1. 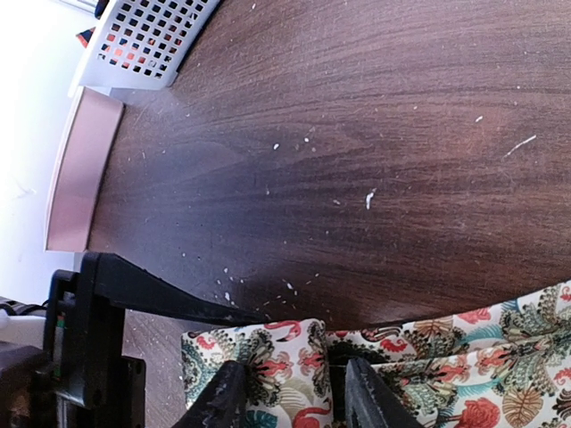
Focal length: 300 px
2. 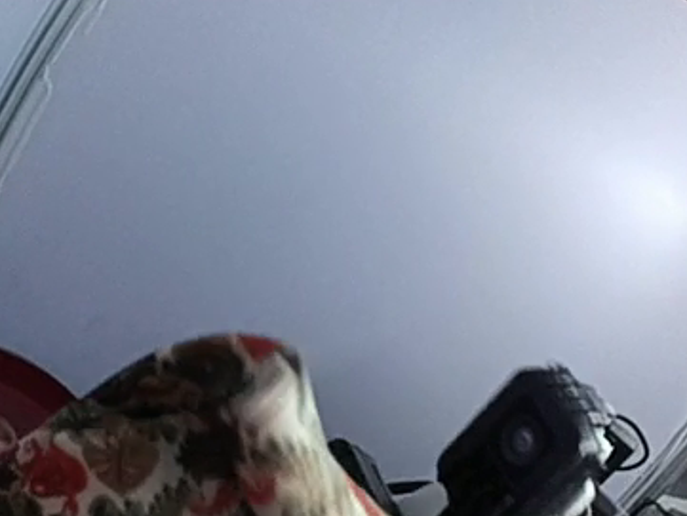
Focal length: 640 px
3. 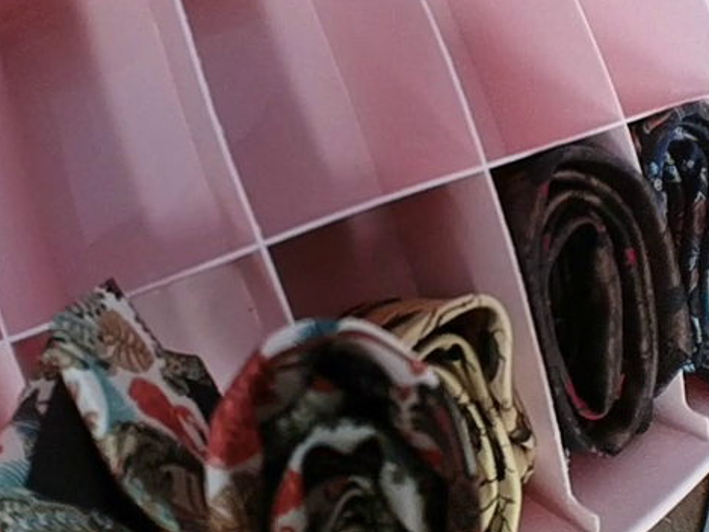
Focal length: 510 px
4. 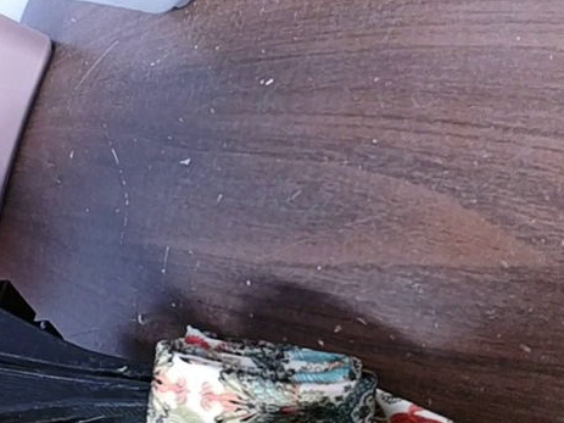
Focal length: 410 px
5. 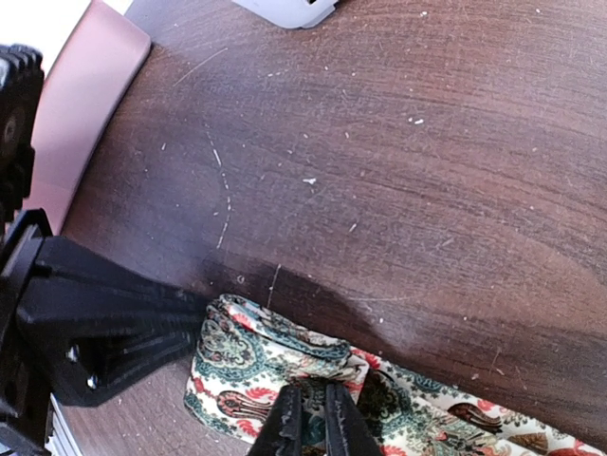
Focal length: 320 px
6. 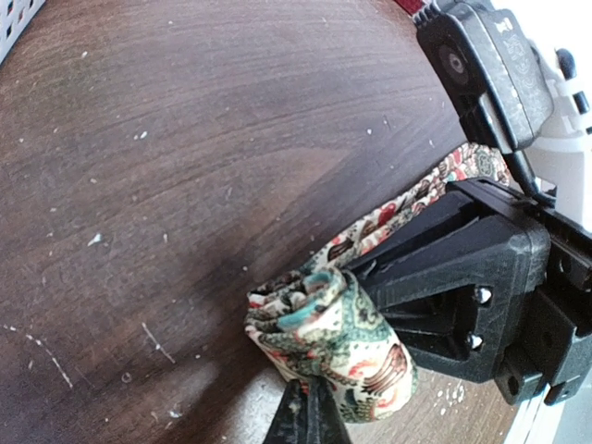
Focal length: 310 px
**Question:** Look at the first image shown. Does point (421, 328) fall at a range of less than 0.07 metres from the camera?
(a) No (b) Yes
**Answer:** (a) No

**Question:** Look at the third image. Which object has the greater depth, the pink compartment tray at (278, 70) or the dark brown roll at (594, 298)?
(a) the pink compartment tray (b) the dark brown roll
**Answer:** (a) the pink compartment tray

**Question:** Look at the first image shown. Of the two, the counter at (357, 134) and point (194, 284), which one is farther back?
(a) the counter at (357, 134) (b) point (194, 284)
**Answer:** (b) point (194, 284)

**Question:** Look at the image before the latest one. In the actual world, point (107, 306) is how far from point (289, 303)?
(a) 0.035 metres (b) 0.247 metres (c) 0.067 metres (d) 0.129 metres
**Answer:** (c) 0.067 metres

